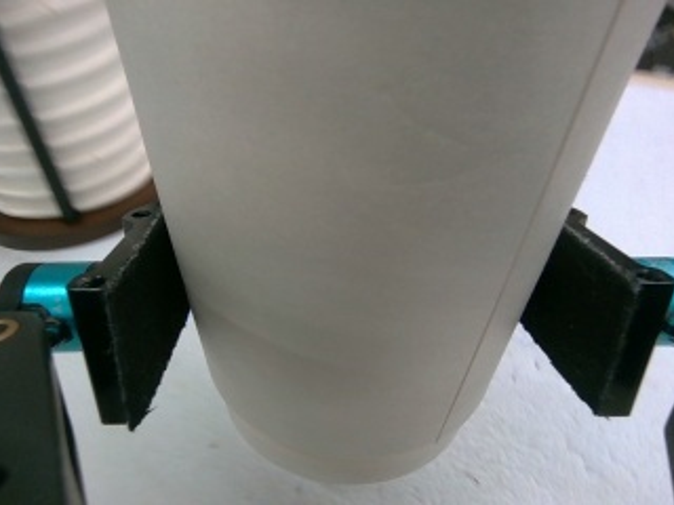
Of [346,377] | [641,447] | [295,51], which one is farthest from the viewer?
[641,447]

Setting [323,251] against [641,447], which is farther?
[641,447]

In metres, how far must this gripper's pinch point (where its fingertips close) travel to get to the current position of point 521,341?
0.088

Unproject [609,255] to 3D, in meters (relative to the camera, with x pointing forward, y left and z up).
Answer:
(0.079, -0.046, -0.001)

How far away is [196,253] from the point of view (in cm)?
7.1

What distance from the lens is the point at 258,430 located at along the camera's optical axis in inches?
3.79

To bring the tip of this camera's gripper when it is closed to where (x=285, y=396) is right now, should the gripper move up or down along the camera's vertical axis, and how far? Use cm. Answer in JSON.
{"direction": "down", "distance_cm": 2.0}

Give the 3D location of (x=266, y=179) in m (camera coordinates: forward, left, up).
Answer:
(0.054, 0.008, 0.009)

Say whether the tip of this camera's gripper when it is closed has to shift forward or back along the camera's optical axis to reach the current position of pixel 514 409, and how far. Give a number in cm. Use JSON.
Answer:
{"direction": "forward", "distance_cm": 3.7}

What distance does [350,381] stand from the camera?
0.075 metres

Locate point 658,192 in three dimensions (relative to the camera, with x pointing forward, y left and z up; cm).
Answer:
(23.2, -15.7, 2.9)

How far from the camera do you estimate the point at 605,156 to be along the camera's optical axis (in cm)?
25.4

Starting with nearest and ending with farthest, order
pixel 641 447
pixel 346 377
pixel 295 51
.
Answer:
pixel 295 51 → pixel 346 377 → pixel 641 447

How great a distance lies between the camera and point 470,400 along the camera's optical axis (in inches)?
3.66

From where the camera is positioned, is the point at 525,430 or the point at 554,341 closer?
the point at 554,341

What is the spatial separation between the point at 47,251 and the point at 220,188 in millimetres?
182

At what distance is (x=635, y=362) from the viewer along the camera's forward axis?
7.7 cm

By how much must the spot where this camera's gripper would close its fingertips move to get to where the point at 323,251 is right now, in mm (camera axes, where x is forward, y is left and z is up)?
(-54, 4, 7)

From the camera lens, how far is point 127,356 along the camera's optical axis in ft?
0.244

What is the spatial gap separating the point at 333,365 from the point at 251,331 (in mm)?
14

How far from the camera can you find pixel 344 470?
94 millimetres

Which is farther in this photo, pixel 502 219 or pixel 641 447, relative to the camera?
pixel 641 447

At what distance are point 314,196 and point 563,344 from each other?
63 millimetres

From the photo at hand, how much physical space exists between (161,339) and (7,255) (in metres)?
0.159

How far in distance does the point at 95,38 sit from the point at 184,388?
13.5 centimetres

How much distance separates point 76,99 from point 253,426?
0.150m

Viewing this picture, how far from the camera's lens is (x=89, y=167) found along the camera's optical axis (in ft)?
0.626
